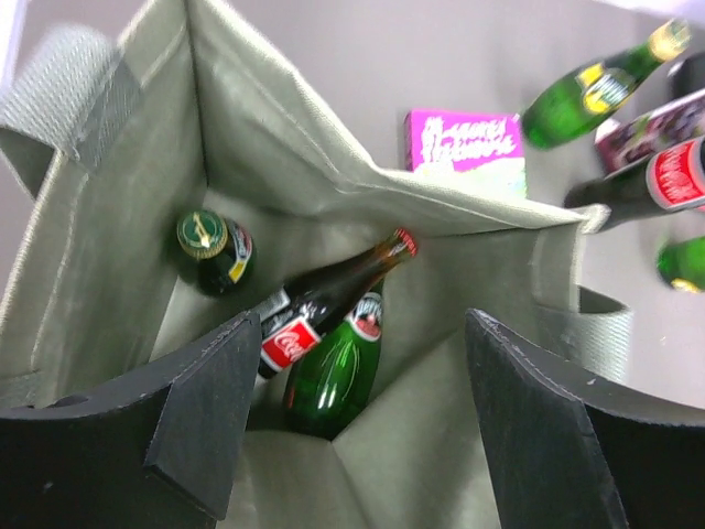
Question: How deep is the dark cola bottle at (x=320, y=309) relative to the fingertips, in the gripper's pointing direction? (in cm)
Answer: The dark cola bottle at (x=320, y=309) is 12.4 cm ahead.

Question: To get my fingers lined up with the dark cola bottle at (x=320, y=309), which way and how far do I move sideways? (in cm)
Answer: From here, 3.4 cm left.

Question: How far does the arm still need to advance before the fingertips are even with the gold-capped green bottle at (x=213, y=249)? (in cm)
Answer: Approximately 9.0 cm.

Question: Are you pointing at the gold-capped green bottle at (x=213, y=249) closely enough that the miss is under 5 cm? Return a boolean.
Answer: false

